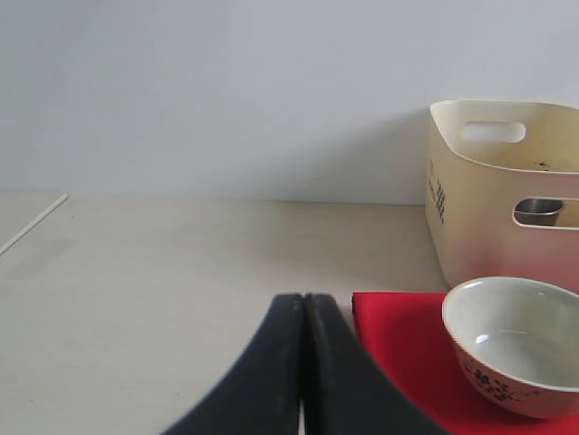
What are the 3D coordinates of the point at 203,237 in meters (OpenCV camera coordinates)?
(-0.103, 0.023, 0.622)

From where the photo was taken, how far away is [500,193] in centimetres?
44.7

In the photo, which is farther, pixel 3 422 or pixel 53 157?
pixel 53 157

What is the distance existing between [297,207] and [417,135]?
18.1 centimetres

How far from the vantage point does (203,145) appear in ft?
2.25

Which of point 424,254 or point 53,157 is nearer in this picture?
point 424,254

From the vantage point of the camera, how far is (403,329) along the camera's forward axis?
446mm

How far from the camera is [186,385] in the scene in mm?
412

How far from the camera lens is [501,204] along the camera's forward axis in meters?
0.45

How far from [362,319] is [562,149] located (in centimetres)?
35.5

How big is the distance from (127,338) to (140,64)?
34.8cm

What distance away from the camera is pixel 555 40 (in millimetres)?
590

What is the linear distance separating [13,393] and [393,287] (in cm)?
34.1

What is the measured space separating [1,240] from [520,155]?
2.092 ft

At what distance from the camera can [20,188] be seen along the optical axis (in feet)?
2.42

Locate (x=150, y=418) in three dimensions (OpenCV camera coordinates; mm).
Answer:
(-100, 144, 386)

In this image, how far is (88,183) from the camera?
2.375 ft

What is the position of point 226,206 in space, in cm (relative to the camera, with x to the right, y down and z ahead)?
(-8.4, -1.5, 69.5)

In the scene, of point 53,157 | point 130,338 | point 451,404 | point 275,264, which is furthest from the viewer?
point 53,157

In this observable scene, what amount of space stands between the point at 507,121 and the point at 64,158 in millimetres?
580

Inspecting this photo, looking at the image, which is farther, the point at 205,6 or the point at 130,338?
the point at 205,6

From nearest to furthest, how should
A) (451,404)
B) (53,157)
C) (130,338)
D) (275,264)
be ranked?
(451,404)
(130,338)
(275,264)
(53,157)

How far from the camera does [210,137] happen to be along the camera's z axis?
26.72 inches
